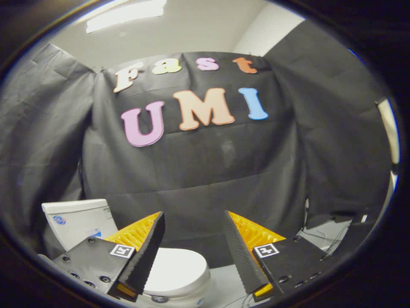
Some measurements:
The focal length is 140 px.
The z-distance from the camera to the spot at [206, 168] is 31 in.
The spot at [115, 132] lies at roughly 30 in from the camera.
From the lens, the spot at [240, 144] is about 32 in away.
